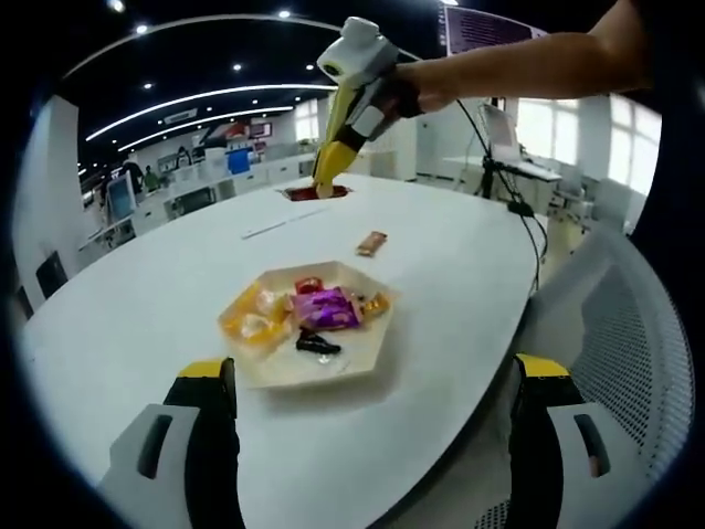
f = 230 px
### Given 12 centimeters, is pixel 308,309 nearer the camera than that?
no

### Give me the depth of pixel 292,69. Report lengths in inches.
144 inches.

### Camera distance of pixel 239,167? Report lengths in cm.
Somewhere near 219 centimeters.

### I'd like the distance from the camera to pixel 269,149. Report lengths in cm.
Pixel 269,149 sits about 368 centimeters away.

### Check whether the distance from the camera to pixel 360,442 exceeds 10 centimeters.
yes

